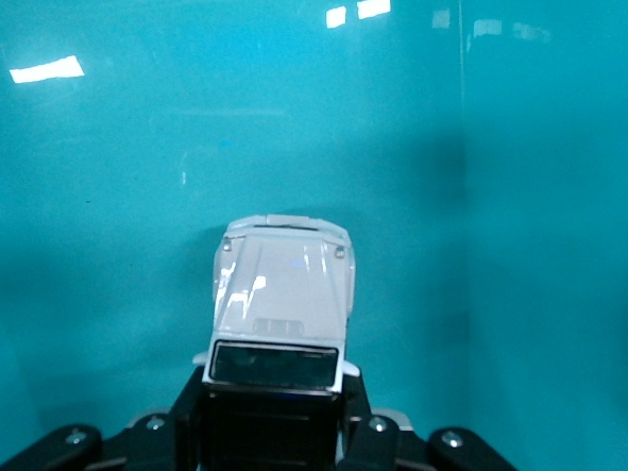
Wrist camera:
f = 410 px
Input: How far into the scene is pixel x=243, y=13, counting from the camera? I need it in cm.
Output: 16.4
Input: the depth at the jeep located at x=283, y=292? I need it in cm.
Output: 13.6
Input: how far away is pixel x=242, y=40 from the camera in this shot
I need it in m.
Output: 0.167
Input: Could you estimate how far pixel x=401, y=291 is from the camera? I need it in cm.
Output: 21.0
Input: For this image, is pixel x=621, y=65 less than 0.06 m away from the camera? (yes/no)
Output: No
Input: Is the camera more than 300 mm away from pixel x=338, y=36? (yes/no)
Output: No
